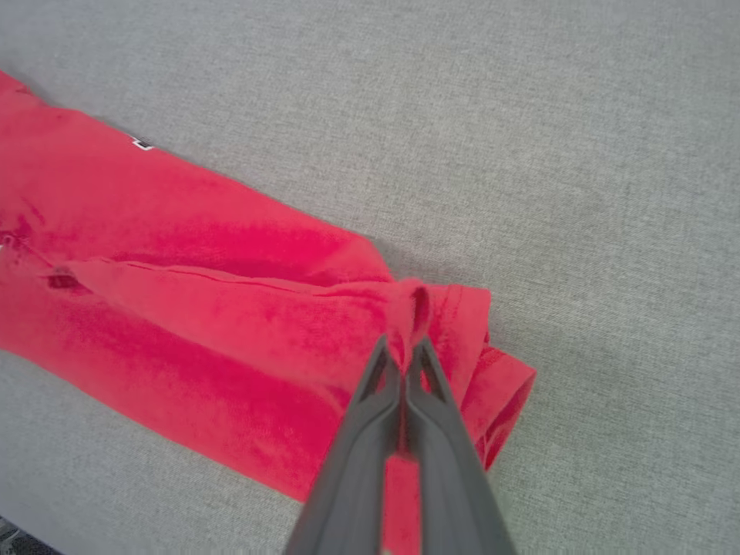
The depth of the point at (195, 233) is 19.8 centimeters.
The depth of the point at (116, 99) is 25.1 centimeters.
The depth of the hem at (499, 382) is 14.5 centimeters.
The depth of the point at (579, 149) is 19.0 centimeters.
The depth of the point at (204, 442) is 18.5 centimeters.
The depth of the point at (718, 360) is 15.7 centimeters.
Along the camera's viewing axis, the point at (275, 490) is 18.4 centimeters out.
